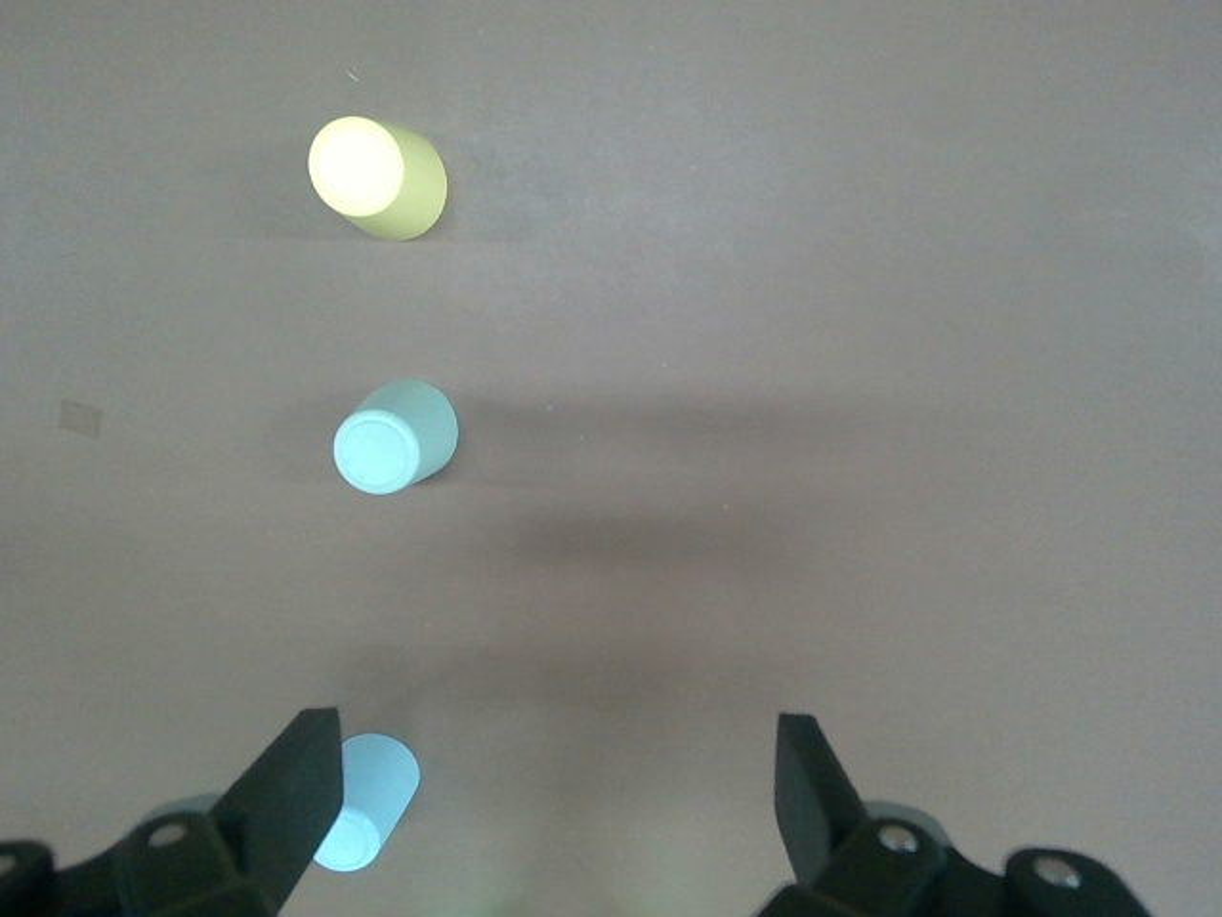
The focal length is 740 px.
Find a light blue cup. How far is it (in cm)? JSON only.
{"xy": [365, 803], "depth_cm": 53.0}
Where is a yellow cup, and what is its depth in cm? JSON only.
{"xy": [377, 178], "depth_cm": 43.6}
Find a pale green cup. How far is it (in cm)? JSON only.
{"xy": [392, 438], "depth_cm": 47.2}
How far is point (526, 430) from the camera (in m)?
0.557
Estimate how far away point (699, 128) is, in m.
0.509
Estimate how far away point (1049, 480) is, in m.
0.570
